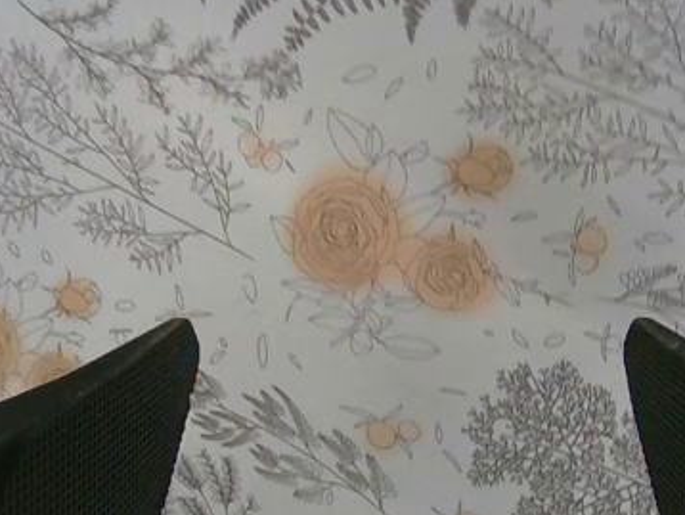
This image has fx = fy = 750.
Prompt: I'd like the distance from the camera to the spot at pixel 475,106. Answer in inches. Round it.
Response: 10

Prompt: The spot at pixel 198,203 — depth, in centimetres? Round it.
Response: 29

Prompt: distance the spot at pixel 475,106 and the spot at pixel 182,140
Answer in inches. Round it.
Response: 4

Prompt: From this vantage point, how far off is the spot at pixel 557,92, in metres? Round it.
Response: 0.25

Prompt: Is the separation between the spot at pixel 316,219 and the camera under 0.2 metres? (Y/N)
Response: N

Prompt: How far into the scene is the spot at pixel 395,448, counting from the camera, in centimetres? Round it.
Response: 28

